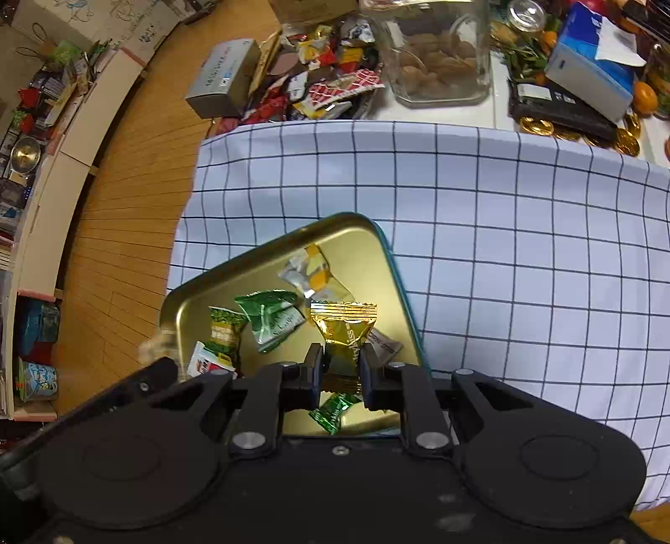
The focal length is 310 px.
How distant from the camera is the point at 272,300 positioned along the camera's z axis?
311 millimetres

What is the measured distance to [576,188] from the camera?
24.1 cm

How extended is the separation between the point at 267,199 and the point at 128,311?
872 mm

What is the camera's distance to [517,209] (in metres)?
0.269

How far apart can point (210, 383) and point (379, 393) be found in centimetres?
5.0

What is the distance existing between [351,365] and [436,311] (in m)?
0.166

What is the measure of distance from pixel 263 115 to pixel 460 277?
30.7 centimetres

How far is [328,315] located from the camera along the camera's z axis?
14.6 cm

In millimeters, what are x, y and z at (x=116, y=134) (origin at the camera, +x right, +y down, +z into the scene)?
(-1274, -793, 1284)

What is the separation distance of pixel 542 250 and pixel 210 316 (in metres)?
0.383

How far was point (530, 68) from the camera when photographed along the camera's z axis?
9.89 inches

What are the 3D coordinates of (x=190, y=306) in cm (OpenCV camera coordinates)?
(-20.4, 4.2, 38.3)

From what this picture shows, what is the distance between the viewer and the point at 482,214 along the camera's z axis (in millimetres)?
281

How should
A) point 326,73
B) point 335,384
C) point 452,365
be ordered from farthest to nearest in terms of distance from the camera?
point 326,73 → point 452,365 → point 335,384

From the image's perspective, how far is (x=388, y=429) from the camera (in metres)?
0.265

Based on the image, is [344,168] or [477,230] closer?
[477,230]

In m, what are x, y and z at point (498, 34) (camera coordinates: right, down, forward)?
(0.197, -0.305, 0.269)

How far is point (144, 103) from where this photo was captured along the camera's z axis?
1246mm

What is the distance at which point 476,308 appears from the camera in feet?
0.883

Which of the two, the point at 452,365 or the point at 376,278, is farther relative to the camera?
the point at 376,278

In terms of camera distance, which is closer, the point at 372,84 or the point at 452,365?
the point at 452,365

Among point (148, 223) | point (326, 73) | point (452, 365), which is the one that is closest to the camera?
point (452, 365)

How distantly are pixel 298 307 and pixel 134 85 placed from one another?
205.2 centimetres
